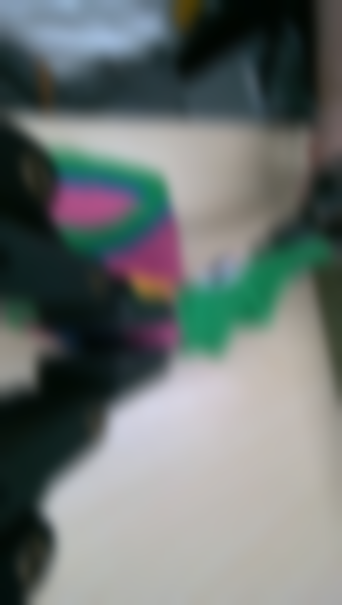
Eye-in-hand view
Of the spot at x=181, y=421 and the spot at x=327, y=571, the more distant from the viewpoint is the spot at x=327, y=571.
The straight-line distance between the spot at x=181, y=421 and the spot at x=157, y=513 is 0.073 metres.
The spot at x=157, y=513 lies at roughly 0.248 metres from the camera.
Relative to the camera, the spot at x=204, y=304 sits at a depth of 0.116 metres.
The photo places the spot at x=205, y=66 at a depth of 0.484 metres.
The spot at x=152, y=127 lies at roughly 0.265 metres from the camera.
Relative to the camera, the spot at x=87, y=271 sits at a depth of 0.065 metres.
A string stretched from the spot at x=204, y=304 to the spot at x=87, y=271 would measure 0.060 metres.
